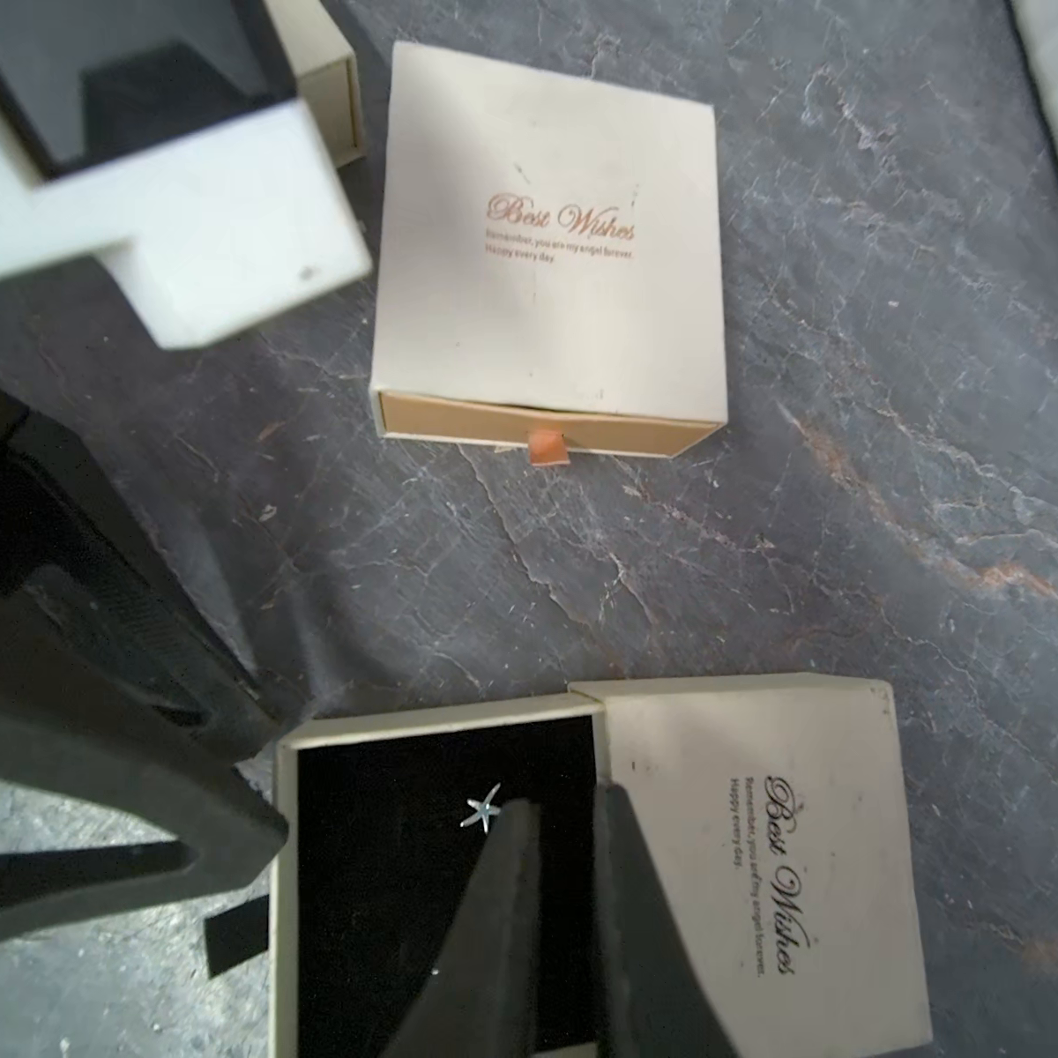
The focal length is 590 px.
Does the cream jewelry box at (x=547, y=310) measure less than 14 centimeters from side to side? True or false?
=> True.
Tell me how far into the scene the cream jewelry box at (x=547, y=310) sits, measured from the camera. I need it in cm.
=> Approximately 15.2 centimeters.
